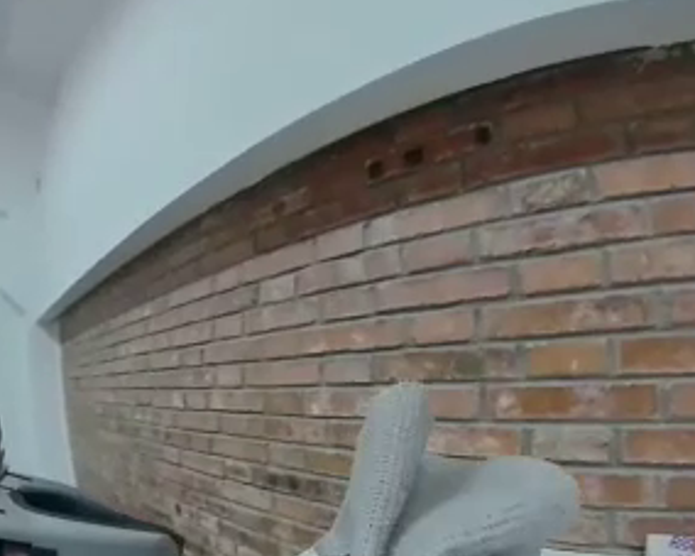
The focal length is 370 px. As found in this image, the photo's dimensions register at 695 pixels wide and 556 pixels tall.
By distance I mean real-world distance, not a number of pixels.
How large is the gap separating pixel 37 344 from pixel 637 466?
2922mm

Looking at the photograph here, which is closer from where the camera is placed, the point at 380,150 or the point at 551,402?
the point at 551,402

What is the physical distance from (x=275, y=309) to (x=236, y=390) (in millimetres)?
237

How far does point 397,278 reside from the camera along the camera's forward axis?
621 mm

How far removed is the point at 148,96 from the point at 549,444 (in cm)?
128.4

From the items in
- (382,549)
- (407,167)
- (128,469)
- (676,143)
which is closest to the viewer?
(382,549)

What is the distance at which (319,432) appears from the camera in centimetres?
67.2

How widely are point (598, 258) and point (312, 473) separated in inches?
24.95

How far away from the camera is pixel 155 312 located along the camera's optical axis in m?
1.167

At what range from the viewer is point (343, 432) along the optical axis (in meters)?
0.637

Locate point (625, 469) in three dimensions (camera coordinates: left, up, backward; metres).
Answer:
(-0.363, -0.229, -0.358)

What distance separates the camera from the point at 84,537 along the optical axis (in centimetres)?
12.1

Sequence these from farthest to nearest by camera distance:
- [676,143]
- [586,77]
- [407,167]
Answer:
[407,167] → [586,77] → [676,143]

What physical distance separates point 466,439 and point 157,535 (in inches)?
18.25

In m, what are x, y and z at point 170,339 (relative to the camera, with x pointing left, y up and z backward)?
(0.551, -0.170, -1.082)

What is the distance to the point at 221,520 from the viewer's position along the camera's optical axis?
0.840m

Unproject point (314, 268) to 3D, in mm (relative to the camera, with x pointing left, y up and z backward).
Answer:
(65, 20, -742)

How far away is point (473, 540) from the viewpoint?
0.073 metres

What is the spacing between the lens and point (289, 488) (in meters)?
0.699

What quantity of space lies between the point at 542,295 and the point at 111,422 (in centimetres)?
171.3

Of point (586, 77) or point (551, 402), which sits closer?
point (551, 402)

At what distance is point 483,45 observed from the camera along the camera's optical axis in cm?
45.1

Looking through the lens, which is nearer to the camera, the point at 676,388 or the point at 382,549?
the point at 382,549
